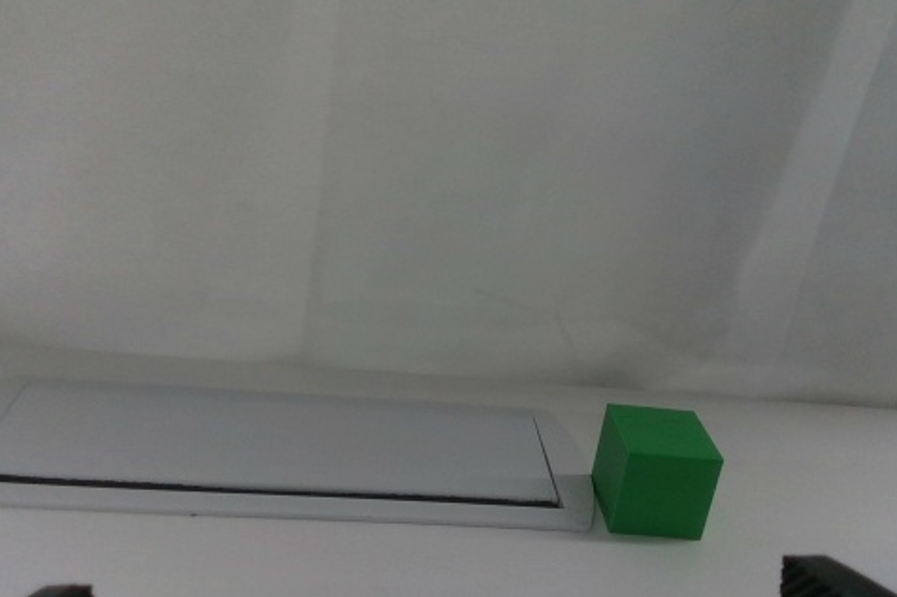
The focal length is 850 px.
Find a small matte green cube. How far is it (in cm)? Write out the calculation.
Location: (656, 471)
Edge pixels: (651, 534), (663, 410)
Apparent size = √((663 − 651)² + (534 − 410)²) = 125 px
Real size ≈ 6.5 cm
Distance = focal length × real size / apparent size = 850 × 6.5 / 125 = 44.2 cm
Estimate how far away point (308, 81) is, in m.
0.495
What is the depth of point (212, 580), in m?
0.368
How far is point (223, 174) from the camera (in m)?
0.515
